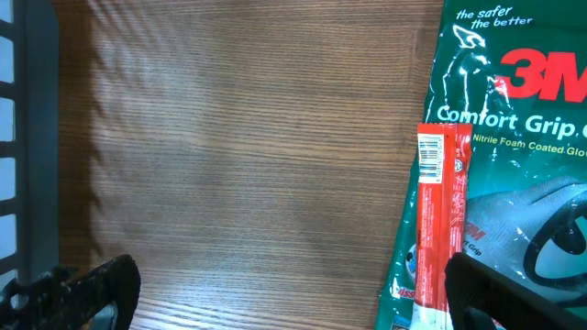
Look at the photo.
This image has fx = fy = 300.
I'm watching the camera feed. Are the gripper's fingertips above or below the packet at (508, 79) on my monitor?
below
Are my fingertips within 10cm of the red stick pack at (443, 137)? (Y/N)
N
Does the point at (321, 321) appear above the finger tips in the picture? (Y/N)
N
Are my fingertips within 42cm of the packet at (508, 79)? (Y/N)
Y
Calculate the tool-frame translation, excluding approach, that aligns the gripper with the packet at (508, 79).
13.2cm to the right, 4.0cm up
